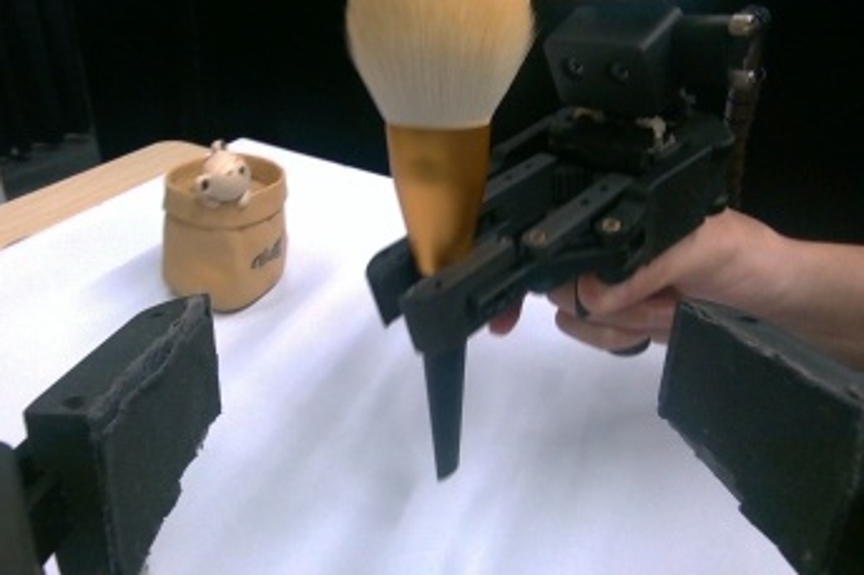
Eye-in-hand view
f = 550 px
What's the distance from my viewpoint to the pouch in millimetres?
323 mm
dist the pouch seen at (222, 239) to the brush seen at (438, 202) in millimetres?
200 mm
Measured side to side, is the pouch larger than 40 mm?
yep
From the camera, how far is the brush in millimetres?
159 mm
